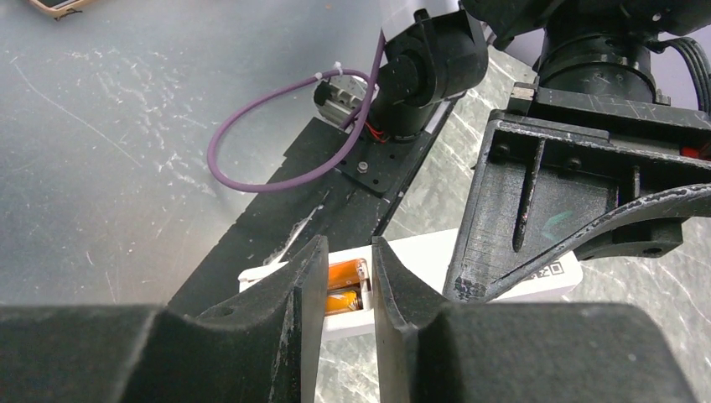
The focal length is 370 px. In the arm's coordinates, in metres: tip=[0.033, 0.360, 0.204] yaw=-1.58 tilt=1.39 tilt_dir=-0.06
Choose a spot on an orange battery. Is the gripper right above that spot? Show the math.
Orange battery: at (344, 301)
Spot straight below the gripper: (341, 258)
Offset right in the image ≈ 0.002 m
Offset up in the image ≈ -0.018 m
Image right, in the arm's axes = (cos(yaw), sin(yaw)) = (cos(-1.58), sin(-1.58)) = (-0.009, -1.000)
Image up, in the arm's axes = (-sin(yaw), cos(yaw)) = (1.000, -0.009)
Move = offset right * image right + offset up * image up = 0.002 * (-0.009, -1.000) + (-0.018) * (1.000, -0.009) = (-0.018, -0.002) m
Target = tip + move = (0.033, 0.360) + (-0.018, -0.002) = (0.015, 0.358) m
Distance to move = sqrt((-0.018)^2 + (-0.002)^2) = 0.018 m
Lined up (within 0.02 m)? 0.018 < 0.02, so yes
